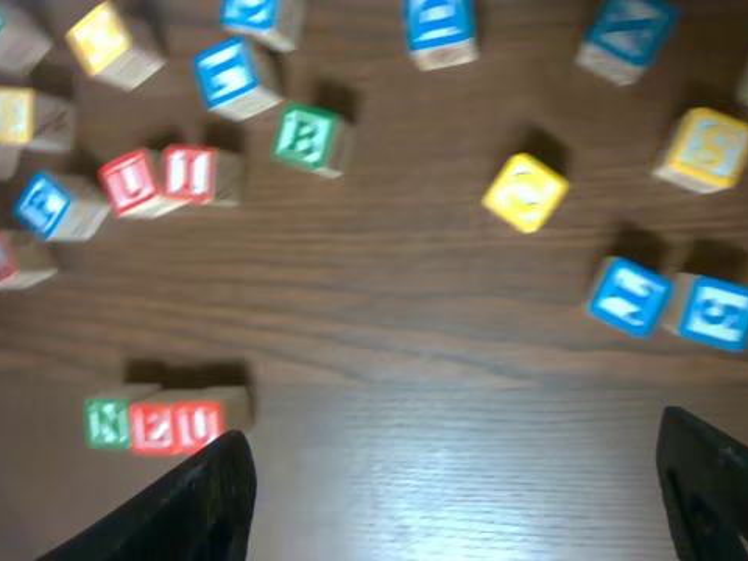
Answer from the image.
Wedging a spacer between the yellow-faced cube at (529, 187) and the pale wooden cube at (10, 259), should it be placed just right or left of the yellow-faced cube at (529, 187) in the image? left
A cursor meant for the yellow-faced cube at (529, 187) was placed on the pale wooden cube at (10, 259) by mistake. Which direction, as seen in this photo, corrects it: left or right? right
